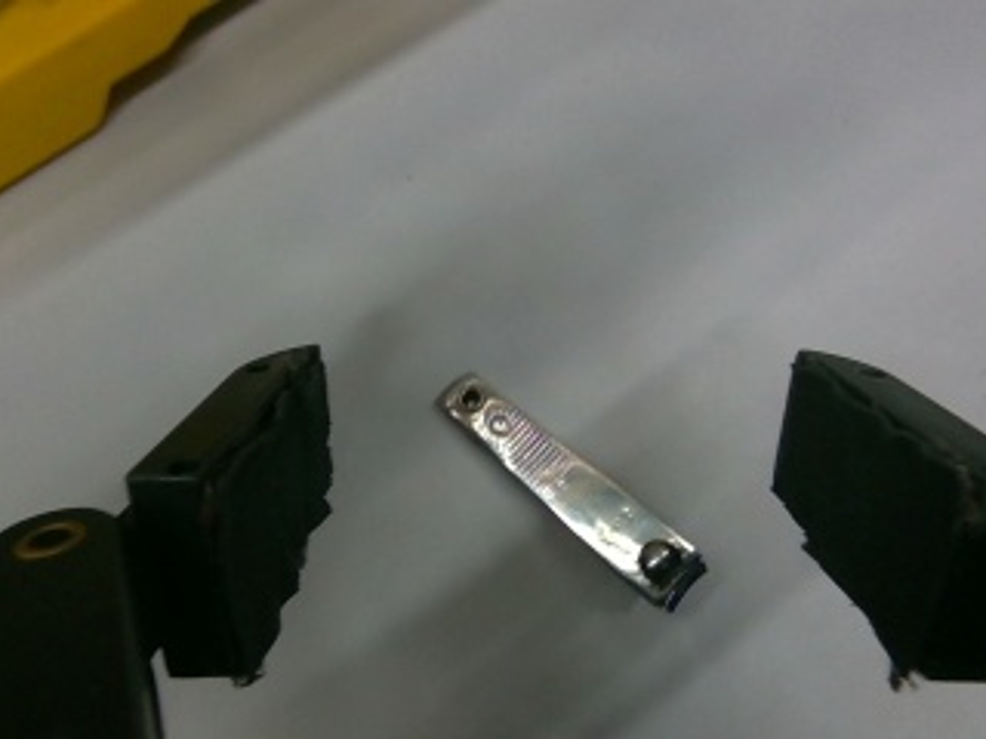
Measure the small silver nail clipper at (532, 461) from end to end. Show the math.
True size ≈ 5.9 cm
Edge pixels: (444, 391), (689, 587)
Apparent size = sqrt((689 - 444)^2 + (587 - 391)^2) = 314 px
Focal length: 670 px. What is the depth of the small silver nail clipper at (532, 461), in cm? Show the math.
Depth = focal length * true size / apparent size = 670 * 5.9 / 314 = 12.6 cm
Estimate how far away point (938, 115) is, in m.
0.151
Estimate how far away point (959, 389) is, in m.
0.133
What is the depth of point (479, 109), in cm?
15.7
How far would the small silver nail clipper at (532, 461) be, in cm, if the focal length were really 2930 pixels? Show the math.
Depth = focal length * true size / apparent size = 2930 * 5.9 / 314 = 55.1 cm
